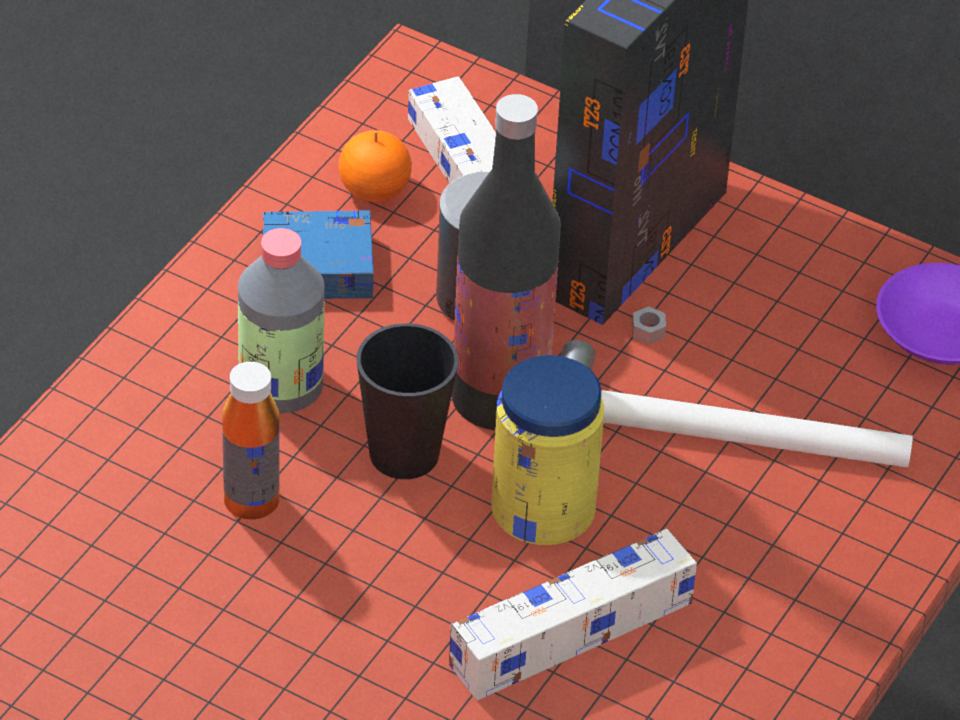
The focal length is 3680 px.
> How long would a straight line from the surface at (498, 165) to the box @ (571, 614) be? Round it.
Estimated: 33 centimetres.
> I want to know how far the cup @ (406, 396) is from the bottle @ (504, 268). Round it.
roughly 12 centimetres
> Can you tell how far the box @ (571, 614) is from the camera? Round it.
It's roughly 266 centimetres from the lens.
